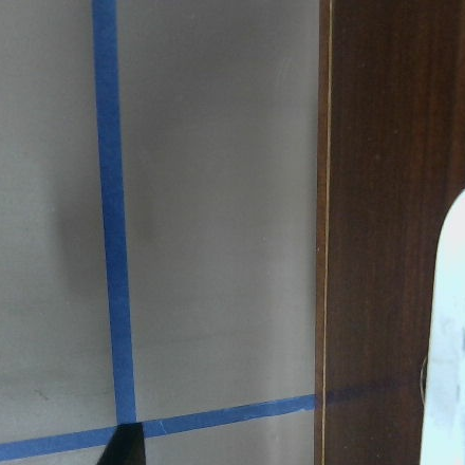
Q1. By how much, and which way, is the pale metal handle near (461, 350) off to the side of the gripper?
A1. Close to 4.3 centimetres to the right.

